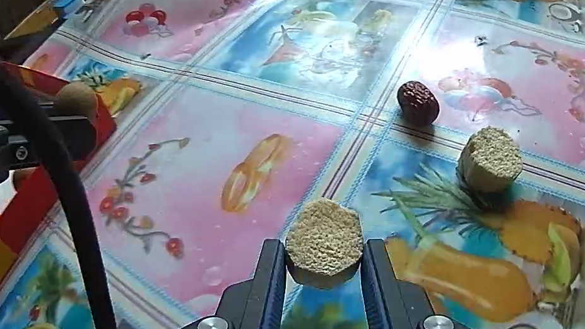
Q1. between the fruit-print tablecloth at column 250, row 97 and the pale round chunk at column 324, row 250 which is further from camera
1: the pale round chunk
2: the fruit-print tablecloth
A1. 2: the fruit-print tablecloth

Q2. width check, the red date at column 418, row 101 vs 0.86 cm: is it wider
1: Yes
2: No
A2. 1: Yes

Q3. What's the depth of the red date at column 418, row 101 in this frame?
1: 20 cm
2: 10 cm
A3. 1: 20 cm

